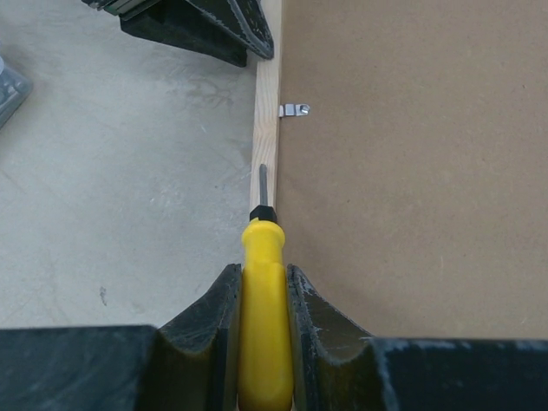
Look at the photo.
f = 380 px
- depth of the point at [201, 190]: 25.0 cm.
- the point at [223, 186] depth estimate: 24.8 cm.
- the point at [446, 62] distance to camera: 23.3 cm.
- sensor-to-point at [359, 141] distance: 23.5 cm.
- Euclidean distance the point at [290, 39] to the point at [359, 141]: 8.4 cm.
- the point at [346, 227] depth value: 22.9 cm.
